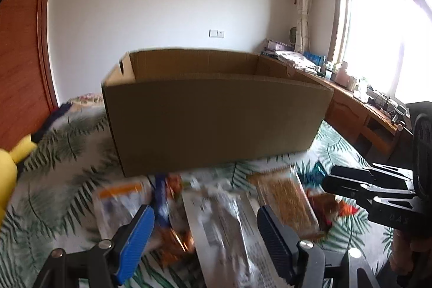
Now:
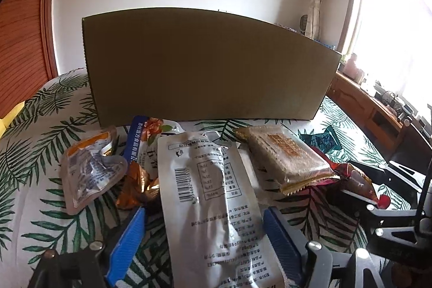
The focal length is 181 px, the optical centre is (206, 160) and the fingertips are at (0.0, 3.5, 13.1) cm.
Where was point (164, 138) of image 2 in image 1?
[187, 194]
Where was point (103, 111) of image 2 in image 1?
[127, 166]
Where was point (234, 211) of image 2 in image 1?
[250, 248]
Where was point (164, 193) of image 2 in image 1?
[197, 242]
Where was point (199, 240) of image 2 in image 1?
[227, 273]
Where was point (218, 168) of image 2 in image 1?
[235, 218]
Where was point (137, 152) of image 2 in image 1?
[167, 209]
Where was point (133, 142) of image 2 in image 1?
[161, 199]
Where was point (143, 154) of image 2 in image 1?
[173, 211]
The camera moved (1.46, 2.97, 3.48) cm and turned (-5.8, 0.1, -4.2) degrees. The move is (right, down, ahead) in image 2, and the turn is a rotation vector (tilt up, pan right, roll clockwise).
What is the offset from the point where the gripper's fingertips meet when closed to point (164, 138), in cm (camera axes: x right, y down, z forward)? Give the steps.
Match in image 1: (187, 194)
Lens distortion: small
Without the rotation = (187, 194) rotated by (5.8, -0.1, 4.2) degrees = (185, 174)
Disparity in y = 174 - 138 = 36 px
Pixels from centre = 174 - 160 = 14 px
Depth = (focal length * move down - pixels from centre * move ahead) / disparity = (181 * 2.97 - 14 * 3.48) / 36 = (537.57 - 48.72) / 36 = 488.85 / 36 = 13.6 cm
Right of the camera = (x - centre x) * depth / focal length = (164 - 206) * 13.6 / 181 = -3.2 cm
Down from the camera = (y - centre y) * depth / focal length = (138 - 160) * 13.6 / 181 = -1.7 cm
Offset = (right, down, depth) - fingertips = (-3.2, -1.7, 13.6) - (0.0, 3.5, 13.1) = (-3.2, -5.2, 0.5) cm
Is that point where the fingertips would close? no
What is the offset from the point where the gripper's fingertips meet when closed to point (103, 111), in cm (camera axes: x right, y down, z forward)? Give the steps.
Match in image 1: (127, 166)
Lens distortion: too large to triangulate
Estimated depth ≈ 15.8 cm
Right of the camera ≈ -10.5 cm
Down from the camera ≈ -5.0 cm
Offset = (right, down, depth) - fingertips = (-10.5, -5.0, 15.8) - (0.0, 3.5, 13.1) = (-10.5, -8.5, 2.7) cm
Is that point where the fingertips would close? no
